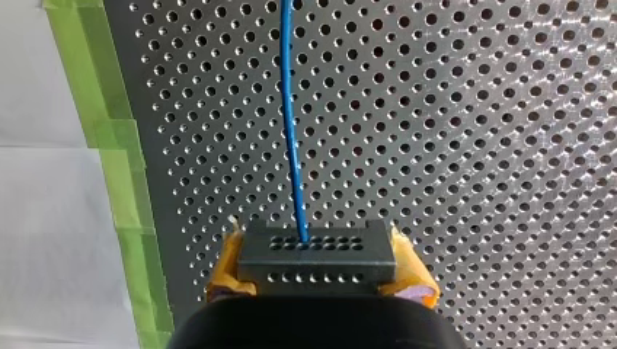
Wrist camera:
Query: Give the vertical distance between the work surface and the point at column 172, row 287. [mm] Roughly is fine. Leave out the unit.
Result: 0
